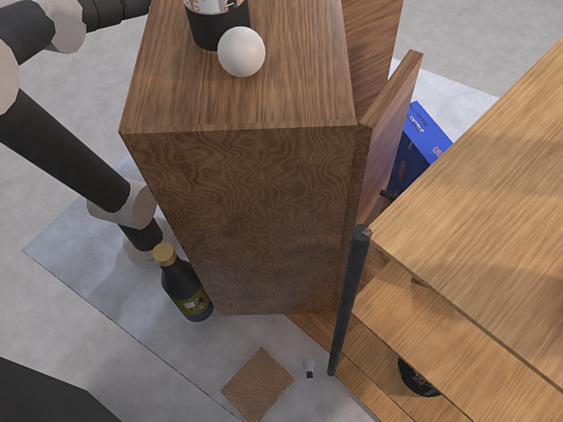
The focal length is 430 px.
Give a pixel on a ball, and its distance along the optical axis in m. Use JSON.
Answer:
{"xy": [241, 51], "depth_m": 0.369}

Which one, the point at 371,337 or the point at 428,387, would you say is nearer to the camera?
the point at 428,387

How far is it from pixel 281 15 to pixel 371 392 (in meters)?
0.58

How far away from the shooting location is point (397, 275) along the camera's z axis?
1.531 feet

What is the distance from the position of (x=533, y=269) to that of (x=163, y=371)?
4.369 feet

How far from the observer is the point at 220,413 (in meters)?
1.33

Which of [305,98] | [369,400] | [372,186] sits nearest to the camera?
[305,98]

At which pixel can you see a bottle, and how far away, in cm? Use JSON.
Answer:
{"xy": [182, 284], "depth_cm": 66.3}

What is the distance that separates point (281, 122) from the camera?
370 millimetres

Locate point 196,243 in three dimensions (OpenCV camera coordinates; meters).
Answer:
(-0.108, 0.042, 0.549)

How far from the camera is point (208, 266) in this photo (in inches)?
24.01

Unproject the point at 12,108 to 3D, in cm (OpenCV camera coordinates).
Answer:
(-27.8, -10.6, 44.7)

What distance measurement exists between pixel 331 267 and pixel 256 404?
267 mm

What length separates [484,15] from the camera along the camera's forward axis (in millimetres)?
2268

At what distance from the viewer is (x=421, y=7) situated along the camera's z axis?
2.33m

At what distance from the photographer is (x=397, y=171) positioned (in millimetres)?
818

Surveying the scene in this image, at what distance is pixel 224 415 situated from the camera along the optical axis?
132.6cm

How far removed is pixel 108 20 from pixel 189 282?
1.381 ft

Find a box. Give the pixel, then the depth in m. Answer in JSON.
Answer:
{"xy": [257, 386], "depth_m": 0.707}

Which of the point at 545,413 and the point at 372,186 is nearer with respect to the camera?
the point at 545,413

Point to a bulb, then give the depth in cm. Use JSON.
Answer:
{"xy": [308, 367], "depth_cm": 72.2}
